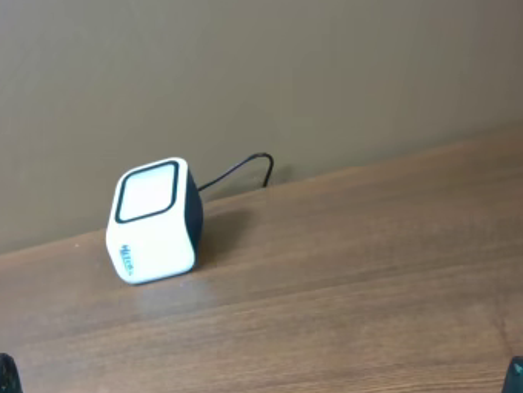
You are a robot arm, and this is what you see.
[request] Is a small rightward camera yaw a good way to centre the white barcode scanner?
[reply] No.
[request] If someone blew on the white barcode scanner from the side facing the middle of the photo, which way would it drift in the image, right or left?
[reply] Left.
